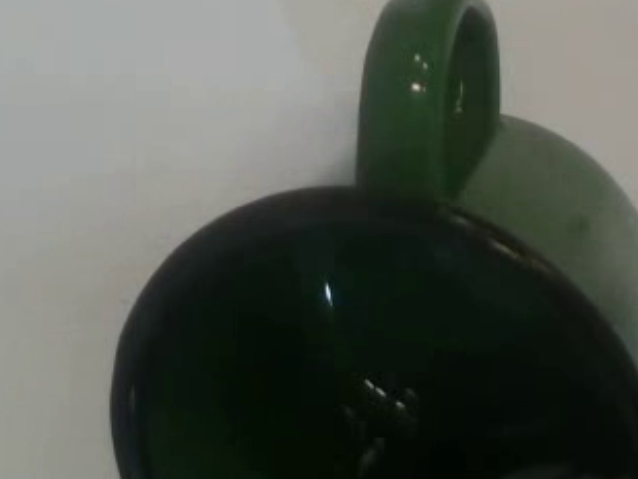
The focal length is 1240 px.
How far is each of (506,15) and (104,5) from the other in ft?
0.39

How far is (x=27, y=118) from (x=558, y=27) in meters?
0.16

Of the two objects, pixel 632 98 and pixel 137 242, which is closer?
pixel 632 98

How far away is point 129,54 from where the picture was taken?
0.36 m

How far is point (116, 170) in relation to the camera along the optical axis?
369 mm

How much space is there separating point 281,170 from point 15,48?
0.300 ft

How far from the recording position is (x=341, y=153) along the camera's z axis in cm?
34.2

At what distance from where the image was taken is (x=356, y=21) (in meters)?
0.34

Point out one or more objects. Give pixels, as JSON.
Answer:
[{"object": "green mug", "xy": [401, 387]}]

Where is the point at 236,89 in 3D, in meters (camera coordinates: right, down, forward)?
(-0.023, -0.042, 0.352)

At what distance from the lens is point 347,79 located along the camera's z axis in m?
0.34

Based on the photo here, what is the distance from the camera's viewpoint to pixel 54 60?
37.3 centimetres

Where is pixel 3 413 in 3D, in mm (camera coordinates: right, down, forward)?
(-96, 54, 392)

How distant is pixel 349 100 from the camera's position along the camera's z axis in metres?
0.34

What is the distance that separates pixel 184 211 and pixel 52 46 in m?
0.06

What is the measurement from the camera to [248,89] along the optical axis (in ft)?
1.15
